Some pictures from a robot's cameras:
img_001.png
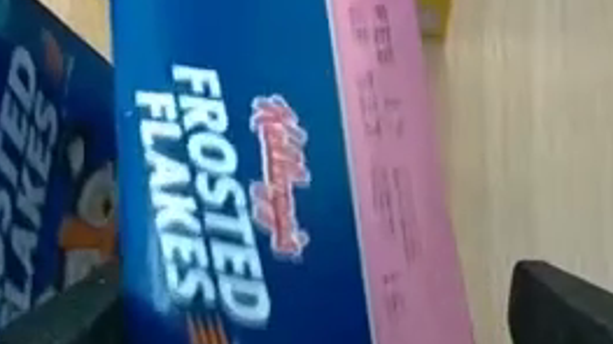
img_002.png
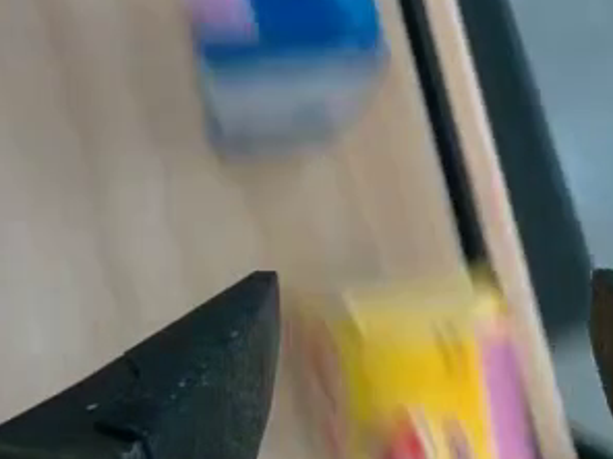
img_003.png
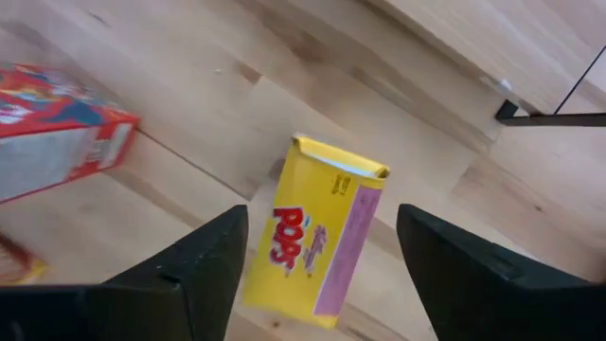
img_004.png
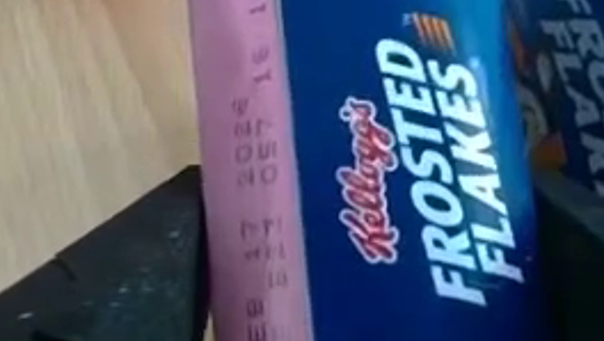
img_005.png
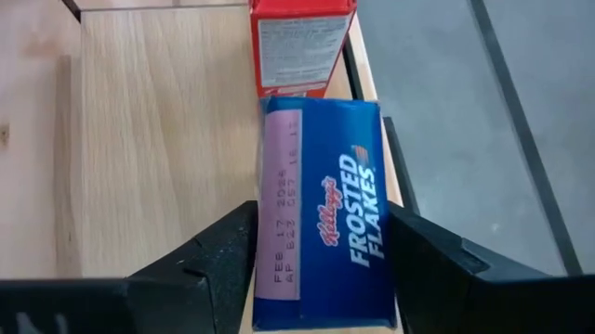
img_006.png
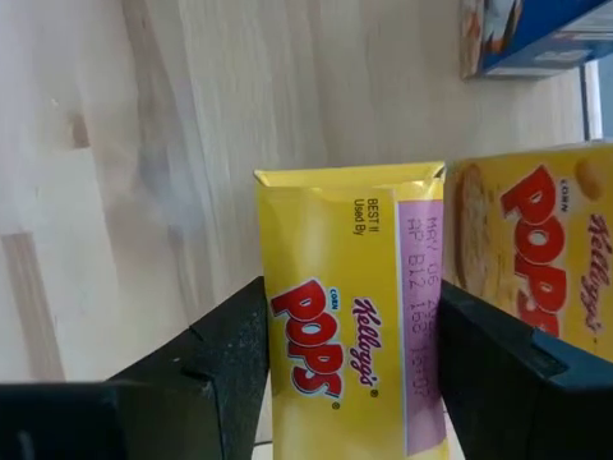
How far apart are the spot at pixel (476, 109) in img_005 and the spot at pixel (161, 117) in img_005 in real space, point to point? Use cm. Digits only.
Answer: 138.9
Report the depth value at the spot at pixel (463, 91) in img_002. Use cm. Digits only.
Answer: 29.1
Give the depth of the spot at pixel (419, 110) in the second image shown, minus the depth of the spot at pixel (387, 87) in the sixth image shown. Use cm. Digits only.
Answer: 6.8
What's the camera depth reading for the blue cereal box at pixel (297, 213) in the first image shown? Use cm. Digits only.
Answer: 8.9
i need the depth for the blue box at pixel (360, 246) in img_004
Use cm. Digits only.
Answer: 8.6
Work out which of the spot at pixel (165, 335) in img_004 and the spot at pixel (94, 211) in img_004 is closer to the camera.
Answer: spot at pixel (165, 335) in img_004
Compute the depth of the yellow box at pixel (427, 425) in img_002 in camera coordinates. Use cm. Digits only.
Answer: 13.9
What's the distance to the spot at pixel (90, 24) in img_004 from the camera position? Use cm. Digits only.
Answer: 21.6
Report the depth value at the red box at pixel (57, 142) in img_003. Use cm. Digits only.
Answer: 15.5
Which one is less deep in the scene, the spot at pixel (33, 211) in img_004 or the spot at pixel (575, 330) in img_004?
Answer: spot at pixel (575, 330) in img_004
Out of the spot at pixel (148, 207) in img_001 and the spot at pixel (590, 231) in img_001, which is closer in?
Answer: spot at pixel (148, 207) in img_001
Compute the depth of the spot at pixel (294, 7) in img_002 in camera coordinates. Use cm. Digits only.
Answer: 14.5
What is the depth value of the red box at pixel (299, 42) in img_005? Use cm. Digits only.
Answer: 12.6
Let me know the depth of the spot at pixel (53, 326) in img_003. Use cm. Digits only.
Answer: 3.4
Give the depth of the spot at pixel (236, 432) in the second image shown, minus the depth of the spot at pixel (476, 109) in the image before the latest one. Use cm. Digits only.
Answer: -119.5
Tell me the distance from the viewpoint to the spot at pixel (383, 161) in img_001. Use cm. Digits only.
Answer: 9.0
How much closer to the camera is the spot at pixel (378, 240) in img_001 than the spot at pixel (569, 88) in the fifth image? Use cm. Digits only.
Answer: 129.1
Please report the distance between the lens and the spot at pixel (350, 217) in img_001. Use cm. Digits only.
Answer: 8.8
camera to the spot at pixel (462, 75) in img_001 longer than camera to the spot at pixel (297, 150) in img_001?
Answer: Yep
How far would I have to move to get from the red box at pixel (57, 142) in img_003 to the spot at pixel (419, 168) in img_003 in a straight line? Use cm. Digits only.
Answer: 23.2
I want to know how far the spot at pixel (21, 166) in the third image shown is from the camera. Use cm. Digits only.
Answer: 14.1
